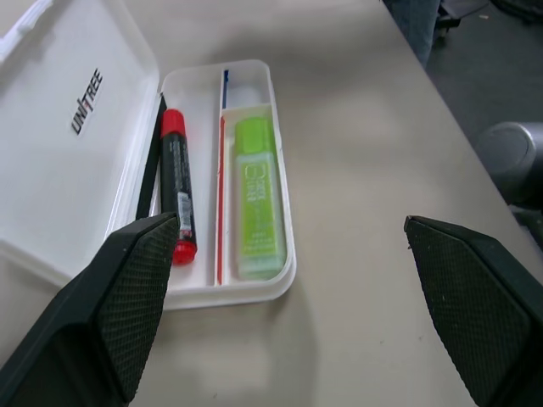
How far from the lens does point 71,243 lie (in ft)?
0.479

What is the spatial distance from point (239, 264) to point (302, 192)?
6.3 centimetres

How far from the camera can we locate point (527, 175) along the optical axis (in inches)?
14.15

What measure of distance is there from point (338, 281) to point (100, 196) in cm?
13.2

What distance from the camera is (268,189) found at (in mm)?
194

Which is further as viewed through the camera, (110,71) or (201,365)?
(110,71)

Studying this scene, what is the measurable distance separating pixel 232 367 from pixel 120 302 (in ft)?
0.332

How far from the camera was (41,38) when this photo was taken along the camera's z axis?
0.153 metres

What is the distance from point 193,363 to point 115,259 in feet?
0.339

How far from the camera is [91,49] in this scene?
0.192 m

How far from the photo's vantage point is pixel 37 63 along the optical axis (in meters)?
0.149

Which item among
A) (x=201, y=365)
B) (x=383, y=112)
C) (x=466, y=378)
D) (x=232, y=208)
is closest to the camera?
(x=466, y=378)

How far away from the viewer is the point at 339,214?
19.0cm

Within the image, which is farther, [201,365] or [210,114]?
[210,114]

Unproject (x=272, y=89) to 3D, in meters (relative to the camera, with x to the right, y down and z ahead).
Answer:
(0.001, -0.089, 0.257)

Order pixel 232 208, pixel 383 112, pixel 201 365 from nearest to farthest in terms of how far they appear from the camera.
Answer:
pixel 201 365, pixel 232 208, pixel 383 112

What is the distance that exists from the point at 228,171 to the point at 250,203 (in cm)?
3.6

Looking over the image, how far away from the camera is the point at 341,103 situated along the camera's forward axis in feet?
0.823

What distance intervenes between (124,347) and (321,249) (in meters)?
0.127

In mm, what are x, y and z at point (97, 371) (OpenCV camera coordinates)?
(-32, 31, 61)

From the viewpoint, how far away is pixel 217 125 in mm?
245

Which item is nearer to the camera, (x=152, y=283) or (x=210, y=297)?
(x=152, y=283)

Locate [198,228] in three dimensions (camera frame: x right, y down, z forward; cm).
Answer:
(-4.2, 1.4, 19.5)
